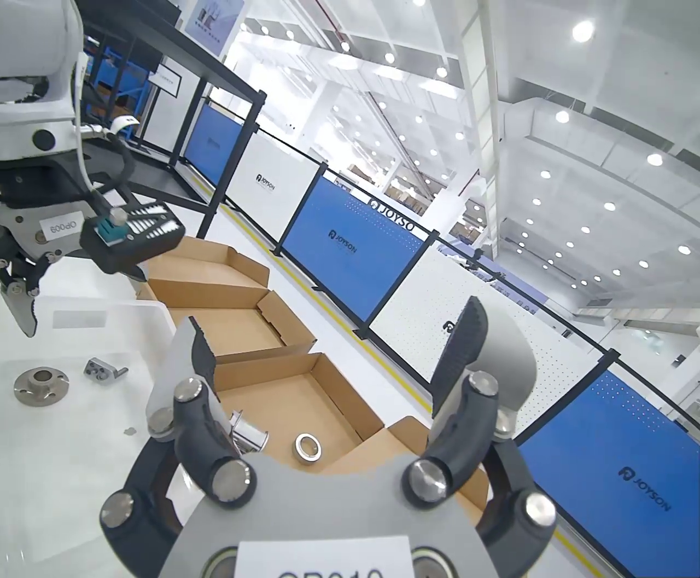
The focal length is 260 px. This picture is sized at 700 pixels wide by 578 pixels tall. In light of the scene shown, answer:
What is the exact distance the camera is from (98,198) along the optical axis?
192 millimetres

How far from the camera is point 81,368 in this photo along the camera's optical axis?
342mm

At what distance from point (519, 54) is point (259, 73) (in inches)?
195.55

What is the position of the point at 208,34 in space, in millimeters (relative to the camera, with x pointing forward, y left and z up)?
(2865, 1537, 2975)

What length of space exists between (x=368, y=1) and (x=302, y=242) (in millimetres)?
3518

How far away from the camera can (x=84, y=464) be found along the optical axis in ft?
0.87

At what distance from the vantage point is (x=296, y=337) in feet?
2.10

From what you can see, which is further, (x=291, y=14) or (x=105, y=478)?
(x=291, y=14)

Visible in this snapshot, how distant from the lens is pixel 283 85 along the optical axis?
17.274 ft

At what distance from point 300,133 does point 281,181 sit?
4.48m

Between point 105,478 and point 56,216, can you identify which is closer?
point 56,216

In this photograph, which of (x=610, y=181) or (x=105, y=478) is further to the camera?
(x=610, y=181)

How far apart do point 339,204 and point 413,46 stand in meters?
3.33

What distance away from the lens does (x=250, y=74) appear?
5.27 meters

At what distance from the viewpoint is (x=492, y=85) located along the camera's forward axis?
256.6cm

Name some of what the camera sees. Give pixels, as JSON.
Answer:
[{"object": "flange", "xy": [40, 385]}]

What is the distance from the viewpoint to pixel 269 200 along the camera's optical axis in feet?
4.71

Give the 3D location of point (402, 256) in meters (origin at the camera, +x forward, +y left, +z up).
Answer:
(1.043, -0.247, 0.117)
